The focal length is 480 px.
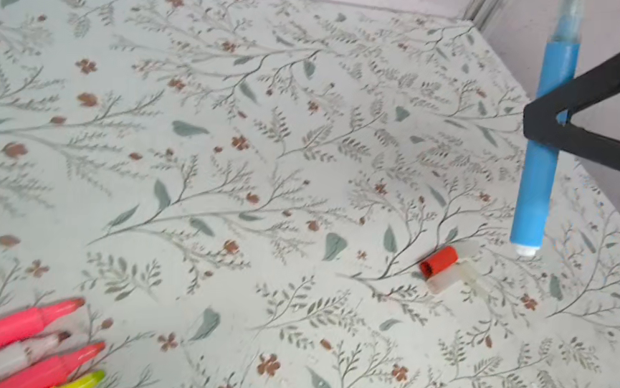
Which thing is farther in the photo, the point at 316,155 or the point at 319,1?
the point at 319,1

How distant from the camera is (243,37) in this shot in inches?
22.01

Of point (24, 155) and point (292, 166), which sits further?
point (292, 166)

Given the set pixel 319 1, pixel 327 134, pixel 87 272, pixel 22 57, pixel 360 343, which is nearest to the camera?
pixel 87 272

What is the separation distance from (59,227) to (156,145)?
10.5 centimetres

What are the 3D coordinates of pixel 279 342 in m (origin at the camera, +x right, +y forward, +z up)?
(-0.022, 0.344, -0.102)

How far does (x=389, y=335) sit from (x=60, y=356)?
22.9 centimetres

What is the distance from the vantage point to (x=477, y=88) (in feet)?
2.256

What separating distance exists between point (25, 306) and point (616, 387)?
0.496m

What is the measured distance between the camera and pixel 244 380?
31.8 centimetres

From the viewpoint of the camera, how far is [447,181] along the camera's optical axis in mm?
531

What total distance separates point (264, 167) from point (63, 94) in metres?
0.168

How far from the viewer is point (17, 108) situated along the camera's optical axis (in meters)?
0.397

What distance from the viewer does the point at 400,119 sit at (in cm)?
57.2

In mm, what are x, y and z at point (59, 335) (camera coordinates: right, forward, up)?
(-147, 292, -80)

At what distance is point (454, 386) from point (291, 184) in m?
0.217

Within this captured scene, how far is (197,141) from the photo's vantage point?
44.0 centimetres

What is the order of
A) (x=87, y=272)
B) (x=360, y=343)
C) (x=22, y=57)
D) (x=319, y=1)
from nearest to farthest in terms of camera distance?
(x=87, y=272) < (x=360, y=343) < (x=22, y=57) < (x=319, y=1)

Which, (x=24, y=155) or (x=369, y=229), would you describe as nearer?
(x=24, y=155)

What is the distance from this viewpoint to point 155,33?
0.510 m

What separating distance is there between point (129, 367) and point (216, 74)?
29.2 cm

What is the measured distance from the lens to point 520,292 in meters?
0.462

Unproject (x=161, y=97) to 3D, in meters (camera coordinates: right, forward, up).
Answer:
(-0.131, 0.458, 0.078)
